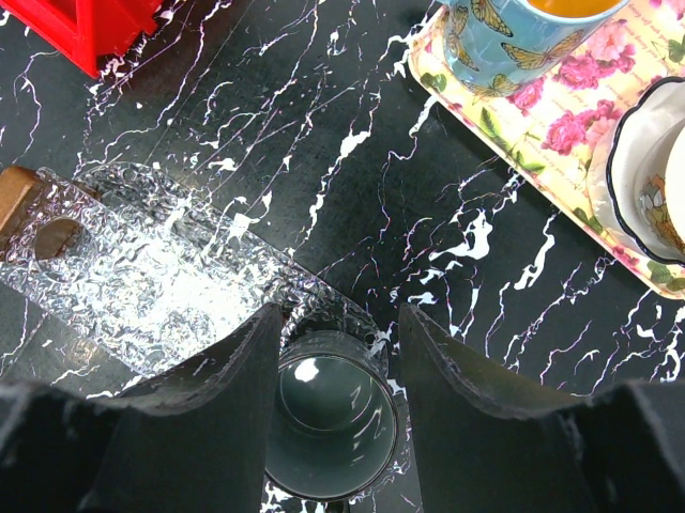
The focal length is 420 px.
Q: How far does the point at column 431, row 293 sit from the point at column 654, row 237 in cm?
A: Measured point to point, the point at column 654, row 237 and the point at column 431, row 293 are 16 centimetres apart.
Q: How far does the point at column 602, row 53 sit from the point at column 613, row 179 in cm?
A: Measured point to point, the point at column 613, row 179 and the point at column 602, row 53 are 12 centimetres apart.
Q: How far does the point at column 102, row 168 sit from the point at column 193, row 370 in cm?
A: Measured point to point, the point at column 193, row 370 and the point at column 102, row 168 are 30 centimetres apart.
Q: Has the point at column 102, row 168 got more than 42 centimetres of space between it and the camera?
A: no
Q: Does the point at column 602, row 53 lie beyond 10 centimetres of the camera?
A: yes
